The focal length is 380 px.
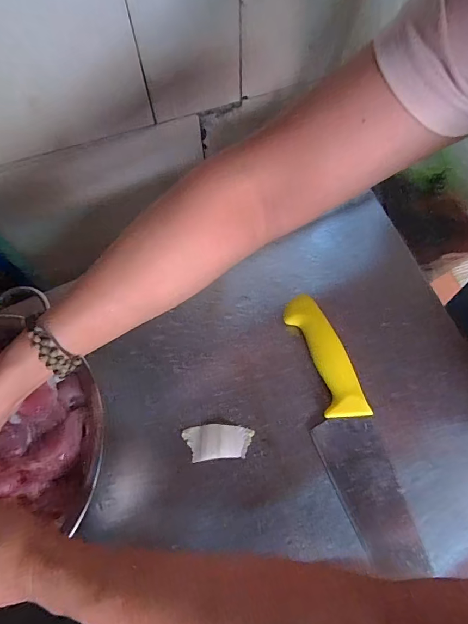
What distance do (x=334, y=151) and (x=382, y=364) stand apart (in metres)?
0.235

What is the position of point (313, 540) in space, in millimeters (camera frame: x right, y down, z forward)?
(69, 201, 336)

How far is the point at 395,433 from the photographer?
0.355 m

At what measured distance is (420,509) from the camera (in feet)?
1.092

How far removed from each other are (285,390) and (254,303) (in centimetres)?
9.9

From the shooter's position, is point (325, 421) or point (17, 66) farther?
point (17, 66)

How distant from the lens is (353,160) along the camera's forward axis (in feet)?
0.712

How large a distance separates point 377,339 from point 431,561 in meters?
0.194

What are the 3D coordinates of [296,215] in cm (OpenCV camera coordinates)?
(4.2, -6.4, 25.5)

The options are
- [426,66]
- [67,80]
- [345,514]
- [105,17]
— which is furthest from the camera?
[67,80]

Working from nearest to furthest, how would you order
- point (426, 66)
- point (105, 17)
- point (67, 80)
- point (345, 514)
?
point (426, 66) < point (345, 514) < point (105, 17) < point (67, 80)

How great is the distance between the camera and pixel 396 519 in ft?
1.090

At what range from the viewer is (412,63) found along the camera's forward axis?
187mm

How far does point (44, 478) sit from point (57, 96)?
1.433 ft

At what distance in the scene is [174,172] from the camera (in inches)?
25.97

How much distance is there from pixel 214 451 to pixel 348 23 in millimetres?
569

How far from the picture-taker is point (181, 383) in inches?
15.75

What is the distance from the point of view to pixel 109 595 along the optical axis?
0.209 m

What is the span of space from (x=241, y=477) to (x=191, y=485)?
0.048m

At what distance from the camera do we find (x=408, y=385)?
14.57 inches

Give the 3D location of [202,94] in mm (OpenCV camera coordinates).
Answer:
(-45, -307, 540)

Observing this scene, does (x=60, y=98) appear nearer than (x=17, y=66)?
No
